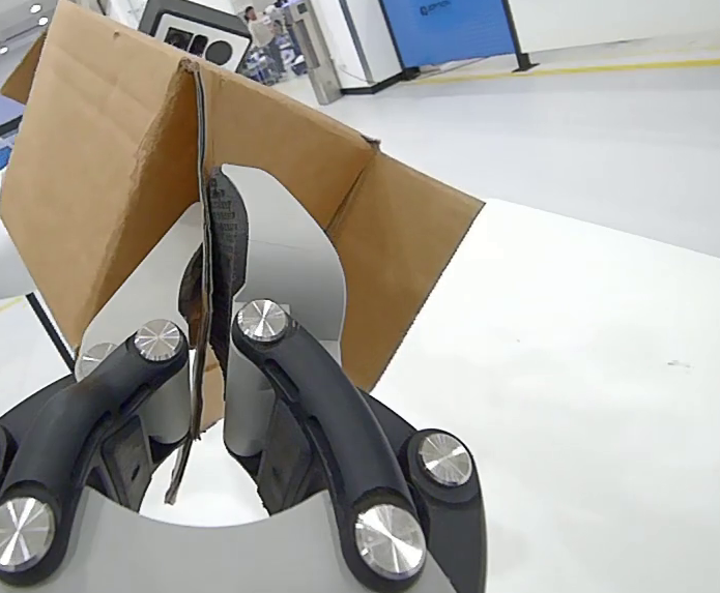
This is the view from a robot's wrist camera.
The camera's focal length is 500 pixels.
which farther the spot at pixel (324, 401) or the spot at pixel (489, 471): the spot at pixel (489, 471)
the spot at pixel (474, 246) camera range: 26.3 in
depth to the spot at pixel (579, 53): 135.2 in
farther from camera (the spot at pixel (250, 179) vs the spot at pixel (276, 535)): the spot at pixel (250, 179)
